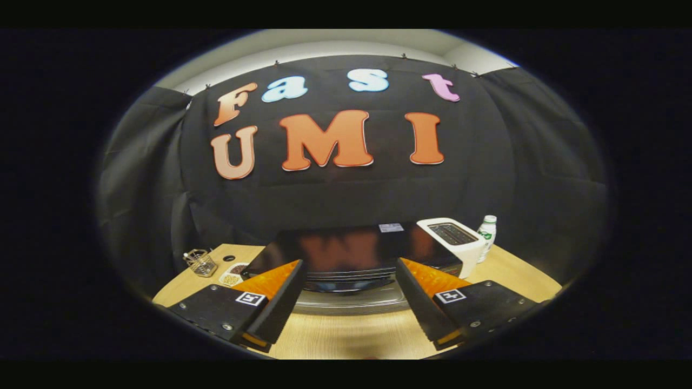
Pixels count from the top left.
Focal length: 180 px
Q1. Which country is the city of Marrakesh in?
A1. Marrakesh is in Morocco.

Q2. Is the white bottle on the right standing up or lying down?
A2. The white bottle is standing upright.

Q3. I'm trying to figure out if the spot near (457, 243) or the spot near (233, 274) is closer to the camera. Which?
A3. The spot near (457, 243), by the look of it.

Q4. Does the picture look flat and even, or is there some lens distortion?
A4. It has strong fisheye distortion, with the scene curving inside a dark rounded border.

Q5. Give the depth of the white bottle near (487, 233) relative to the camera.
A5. Approximately 14.3 inches.

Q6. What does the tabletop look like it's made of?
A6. It looks like light-coloured wood or a wood-effect laminate.

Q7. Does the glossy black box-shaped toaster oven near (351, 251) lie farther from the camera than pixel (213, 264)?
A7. No

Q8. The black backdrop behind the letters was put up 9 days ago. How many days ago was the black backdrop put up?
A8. It was put up 9 days ago.

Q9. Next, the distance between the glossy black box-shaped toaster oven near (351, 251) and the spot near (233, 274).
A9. About 17.1 inches apart.

